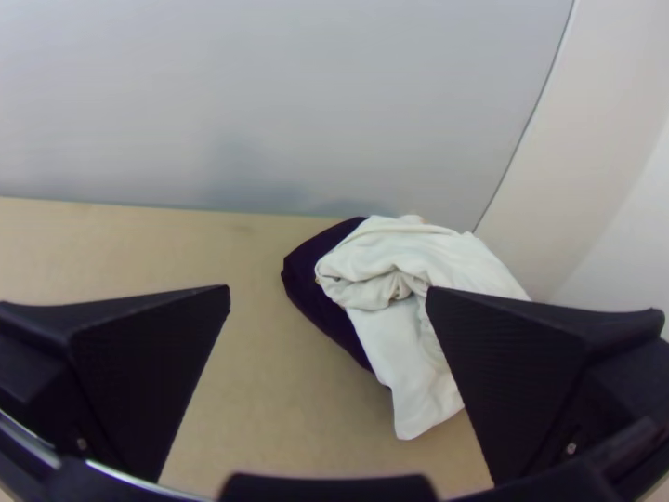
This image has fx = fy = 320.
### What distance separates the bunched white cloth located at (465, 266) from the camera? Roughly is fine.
31 centimeters

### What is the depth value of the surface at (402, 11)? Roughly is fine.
39 centimeters

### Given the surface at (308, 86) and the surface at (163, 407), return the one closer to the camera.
the surface at (163, 407)

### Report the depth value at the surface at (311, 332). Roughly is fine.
40 centimeters

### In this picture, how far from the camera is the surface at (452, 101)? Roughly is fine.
52 centimeters

